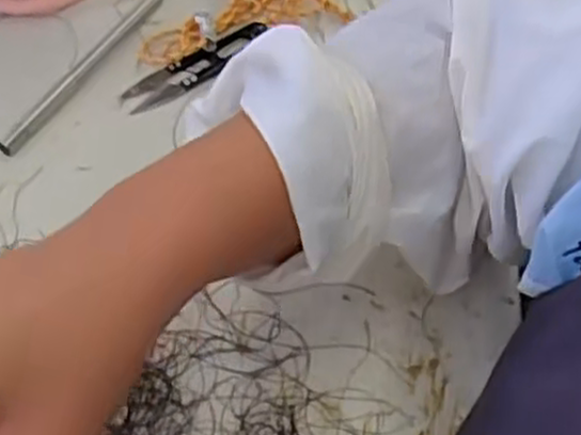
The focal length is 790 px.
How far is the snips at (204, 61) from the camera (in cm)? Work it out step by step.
Endpoints: (129, 113), (268, 25)
Physical span ≈ 9.9 cm
Apparent span = √((268 − 129)² + (113 − 25)²) = 165 px
Distance = focal length × physical span / apparent span = 790 × 9.9 / 165 = 47.4 cm
